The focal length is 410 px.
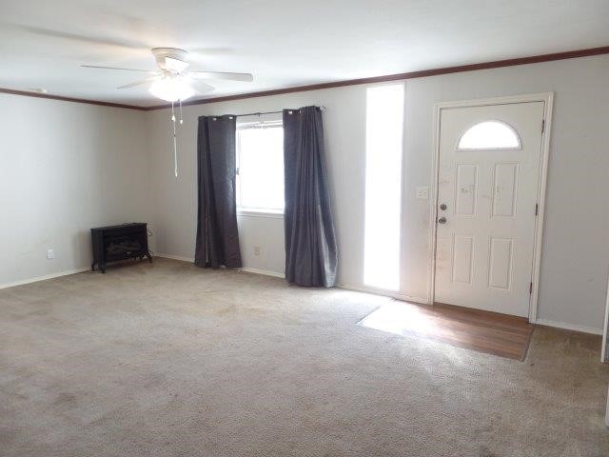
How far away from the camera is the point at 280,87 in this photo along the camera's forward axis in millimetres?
4578

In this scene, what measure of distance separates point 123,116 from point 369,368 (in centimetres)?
498

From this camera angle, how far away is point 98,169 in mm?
5570

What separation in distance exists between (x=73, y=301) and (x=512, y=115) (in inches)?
180

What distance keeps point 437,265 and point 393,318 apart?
73 centimetres

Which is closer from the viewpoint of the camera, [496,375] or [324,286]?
[496,375]

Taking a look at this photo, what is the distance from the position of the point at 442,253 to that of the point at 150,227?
441 centimetres

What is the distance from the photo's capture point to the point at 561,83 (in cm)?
325

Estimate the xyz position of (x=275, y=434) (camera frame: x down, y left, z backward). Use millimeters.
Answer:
(1085, 153, -2139)

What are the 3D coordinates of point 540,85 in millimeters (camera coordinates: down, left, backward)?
(-1176, -1934, -3336)

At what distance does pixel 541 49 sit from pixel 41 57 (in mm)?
3949

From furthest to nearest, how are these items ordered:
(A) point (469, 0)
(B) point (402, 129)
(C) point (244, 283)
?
(C) point (244, 283), (B) point (402, 129), (A) point (469, 0)

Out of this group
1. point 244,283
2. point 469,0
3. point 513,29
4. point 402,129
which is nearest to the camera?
point 469,0

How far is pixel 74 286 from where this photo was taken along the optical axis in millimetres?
4762

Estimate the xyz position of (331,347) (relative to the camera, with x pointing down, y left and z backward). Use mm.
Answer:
(921, -209, -3131)

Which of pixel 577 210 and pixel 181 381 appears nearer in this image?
pixel 181 381

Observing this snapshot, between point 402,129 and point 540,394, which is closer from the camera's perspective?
point 540,394

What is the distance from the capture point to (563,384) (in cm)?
258

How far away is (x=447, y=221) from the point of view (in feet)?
12.8

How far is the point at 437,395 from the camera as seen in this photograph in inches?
97.4

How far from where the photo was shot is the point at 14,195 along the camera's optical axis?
4738 mm

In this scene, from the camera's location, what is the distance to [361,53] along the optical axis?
3.23 m

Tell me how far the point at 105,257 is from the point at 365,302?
11.4ft
